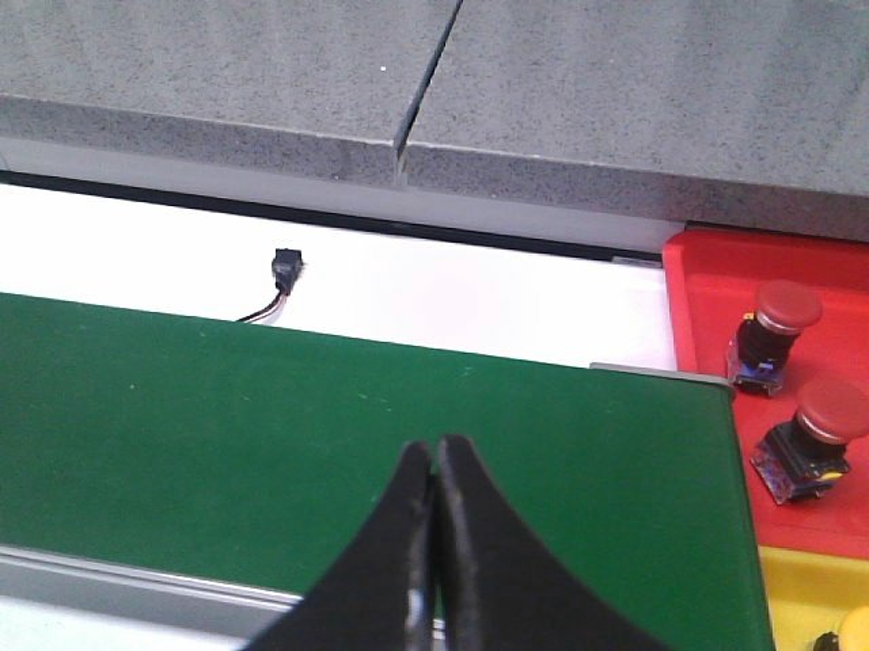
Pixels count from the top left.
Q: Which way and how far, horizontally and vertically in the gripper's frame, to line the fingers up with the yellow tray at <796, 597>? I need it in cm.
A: Move 18.9 cm to the right and 19.6 cm down.
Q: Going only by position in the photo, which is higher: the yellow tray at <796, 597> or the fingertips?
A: The fingertips are higher in the photo.
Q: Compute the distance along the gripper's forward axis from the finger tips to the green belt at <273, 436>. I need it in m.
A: About 0.202 m, forward only.
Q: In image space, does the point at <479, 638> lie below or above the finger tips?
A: In the photo, the point at <479, 638> is below the finger tips.
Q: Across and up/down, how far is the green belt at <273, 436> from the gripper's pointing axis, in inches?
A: The in-plane displacement from the gripper axis to the green belt at <273, 436> amounts to 3.4 in to the left and 4.4 in down.
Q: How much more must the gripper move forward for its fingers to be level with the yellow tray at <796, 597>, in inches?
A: Approx. 7.2 in.
